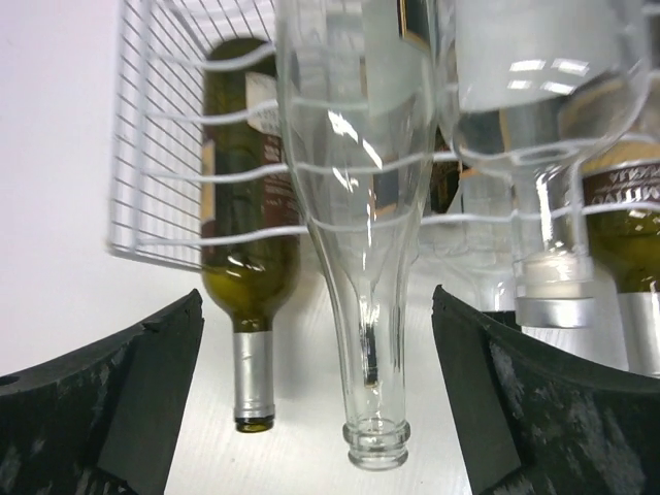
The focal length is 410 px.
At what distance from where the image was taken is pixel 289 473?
0.320 metres

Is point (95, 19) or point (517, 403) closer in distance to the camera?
point (517, 403)

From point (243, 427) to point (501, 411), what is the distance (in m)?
0.225

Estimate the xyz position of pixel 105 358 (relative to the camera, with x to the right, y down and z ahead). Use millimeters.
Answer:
(-50, 24, 89)

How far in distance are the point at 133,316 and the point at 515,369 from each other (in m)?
0.351

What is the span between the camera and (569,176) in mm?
189

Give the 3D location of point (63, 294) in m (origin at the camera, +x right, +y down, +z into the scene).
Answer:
(-0.249, 0.041, 0.371)

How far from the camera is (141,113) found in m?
0.243

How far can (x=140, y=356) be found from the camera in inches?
3.98

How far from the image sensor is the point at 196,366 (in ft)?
1.127

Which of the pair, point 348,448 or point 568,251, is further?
point 348,448

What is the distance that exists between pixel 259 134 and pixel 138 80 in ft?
0.266

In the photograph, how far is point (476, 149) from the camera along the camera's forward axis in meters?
0.211

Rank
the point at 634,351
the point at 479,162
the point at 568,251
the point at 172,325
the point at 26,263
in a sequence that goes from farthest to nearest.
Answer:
1. the point at 26,263
2. the point at 634,351
3. the point at 479,162
4. the point at 568,251
5. the point at 172,325

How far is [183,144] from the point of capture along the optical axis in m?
0.365

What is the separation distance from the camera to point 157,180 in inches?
13.69

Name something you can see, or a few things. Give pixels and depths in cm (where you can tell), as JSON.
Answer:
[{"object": "wine rack", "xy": [156, 133]}, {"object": "wine bottle", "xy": [356, 206], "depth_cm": 18.8}]

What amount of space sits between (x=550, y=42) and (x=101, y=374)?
21.5 centimetres
